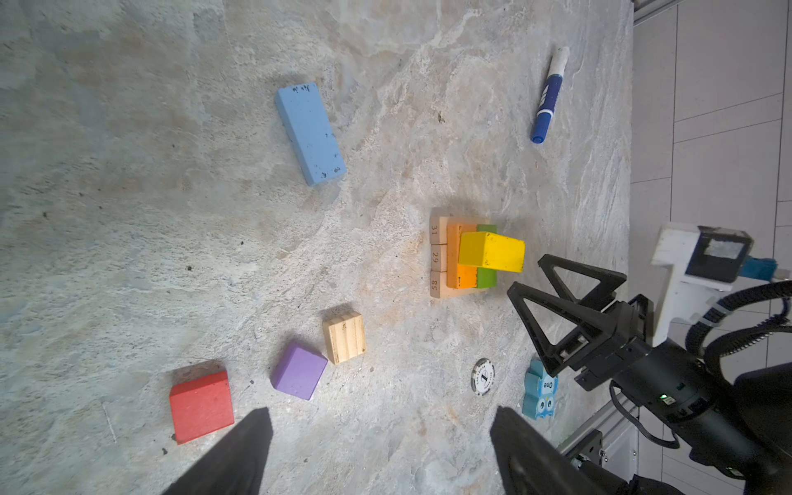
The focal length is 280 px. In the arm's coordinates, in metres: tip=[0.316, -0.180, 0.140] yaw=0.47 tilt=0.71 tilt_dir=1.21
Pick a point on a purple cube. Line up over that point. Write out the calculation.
Purple cube: pixel (295, 377)
Spot straight below the gripper: (281, 336)
Offset right in the image ≈ 0.006 m
Offset up in the image ≈ -0.026 m
Image right, in the arm's axes = (cos(yaw), sin(yaw)) = (cos(0.47), sin(0.47)) = (0.892, 0.453)
Image up, in the arm's axes = (-sin(yaw), cos(yaw)) = (-0.453, 0.892)
Move = offset right * image right + offset up * image up = 0.006 * (0.892, 0.453) + (-0.026) * (-0.453, 0.892) = (0.017, -0.020) m
Target = tip + move = (0.316, -0.180) + (0.017, -0.020) = (0.333, -0.200) m
Distance to move = sqrt(0.017^2 + (-0.020)^2) = 0.026 m
Already lined up (within 0.02 m)? 0.026 >= 0.02, so no
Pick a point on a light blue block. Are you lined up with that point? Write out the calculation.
Light blue block: pixel (298, 100)
Spot straight below the gripper: (281, 336)
Offset right in the image ≈ 0.006 m
Offset up in the image ≈ 0.155 m
Image right, in the arm's axes = (cos(yaw), sin(yaw)) = (cos(0.47), sin(0.47)) = (0.892, 0.453)
Image up, in the arm's axes = (-sin(yaw), cos(yaw)) = (-0.453, 0.892)
Move = offset right * image right + offset up * image up = 0.006 * (0.892, 0.453) + 0.155 * (-0.453, 0.892) = (-0.065, 0.141) m
Target = tip + move = (0.316, -0.180) + (-0.065, 0.141) = (0.251, -0.039) m
Distance to move = sqrt((-0.065)^2 + 0.141^2) = 0.155 m
Lined up (within 0.02 m)? 0.155 >= 0.02, so no
